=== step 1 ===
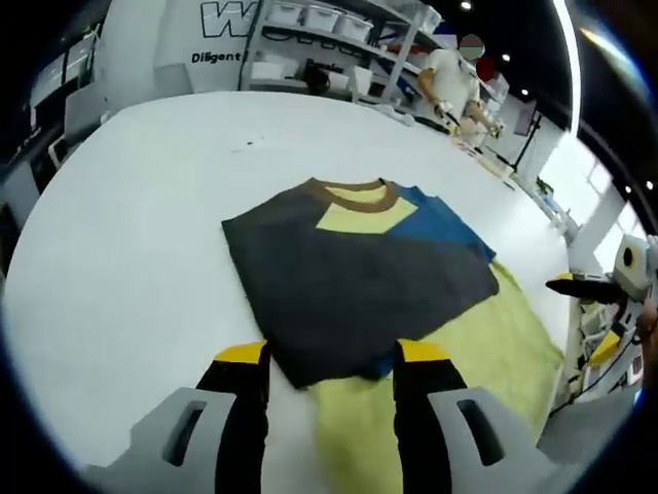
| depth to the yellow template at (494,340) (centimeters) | 18 |
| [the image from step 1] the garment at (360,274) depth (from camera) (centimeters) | 19 |
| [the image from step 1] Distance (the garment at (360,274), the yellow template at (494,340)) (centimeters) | 17 |
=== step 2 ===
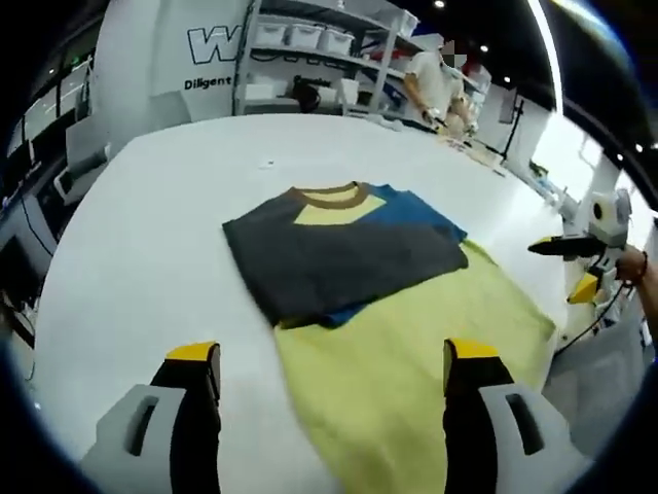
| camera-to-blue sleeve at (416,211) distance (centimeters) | 36 |
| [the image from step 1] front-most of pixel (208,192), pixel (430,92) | pixel (208,192) |
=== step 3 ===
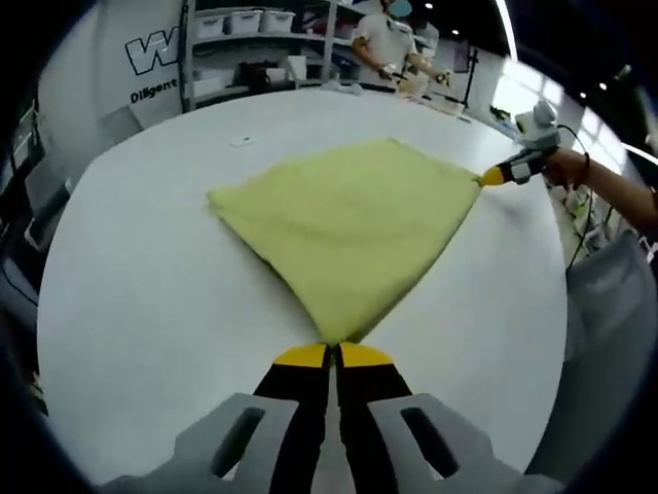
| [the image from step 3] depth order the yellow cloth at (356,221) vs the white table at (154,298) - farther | yellow cloth |
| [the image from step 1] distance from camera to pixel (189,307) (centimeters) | 13 |
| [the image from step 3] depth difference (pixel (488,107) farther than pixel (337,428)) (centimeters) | 227 |
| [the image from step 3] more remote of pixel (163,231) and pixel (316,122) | pixel (316,122) |
